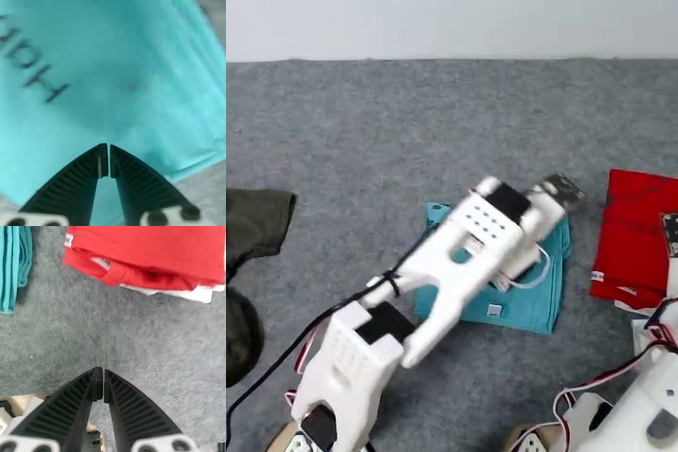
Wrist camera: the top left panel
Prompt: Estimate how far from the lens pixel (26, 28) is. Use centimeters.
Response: 11.5 cm

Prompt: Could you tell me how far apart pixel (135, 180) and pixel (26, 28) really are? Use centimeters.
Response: 9.6 cm

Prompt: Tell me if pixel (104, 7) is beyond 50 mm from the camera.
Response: Yes

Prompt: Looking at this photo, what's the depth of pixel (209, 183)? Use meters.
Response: 0.159 m

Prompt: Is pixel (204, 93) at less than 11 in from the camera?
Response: Yes

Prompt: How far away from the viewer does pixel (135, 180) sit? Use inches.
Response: 3.8 in

